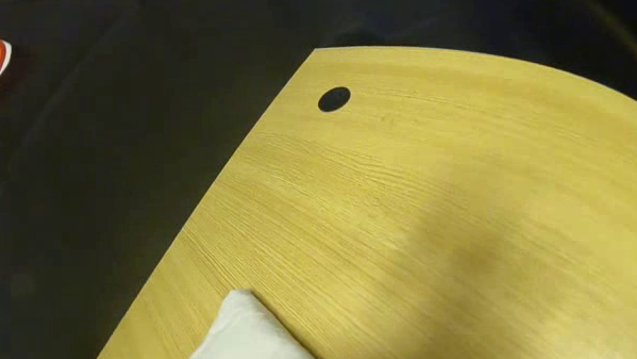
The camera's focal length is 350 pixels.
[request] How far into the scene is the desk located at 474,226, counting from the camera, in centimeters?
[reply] approximately 26.8 cm
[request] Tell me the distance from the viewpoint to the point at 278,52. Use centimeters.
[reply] approximately 56.5 cm
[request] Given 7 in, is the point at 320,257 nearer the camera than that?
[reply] nope
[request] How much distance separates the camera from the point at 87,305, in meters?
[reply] approximately 0.415 m
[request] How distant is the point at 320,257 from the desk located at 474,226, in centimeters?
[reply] approximately 15.9 cm
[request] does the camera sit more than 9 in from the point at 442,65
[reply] yep
